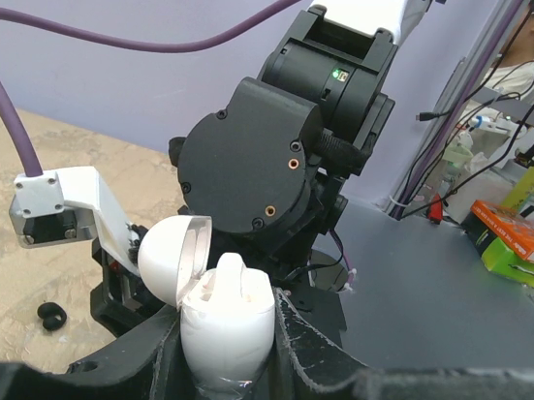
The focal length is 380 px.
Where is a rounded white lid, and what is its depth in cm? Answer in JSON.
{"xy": [174, 249], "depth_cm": 10.1}
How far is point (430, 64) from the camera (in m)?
0.65
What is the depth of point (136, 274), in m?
0.21
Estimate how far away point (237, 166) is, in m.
0.16
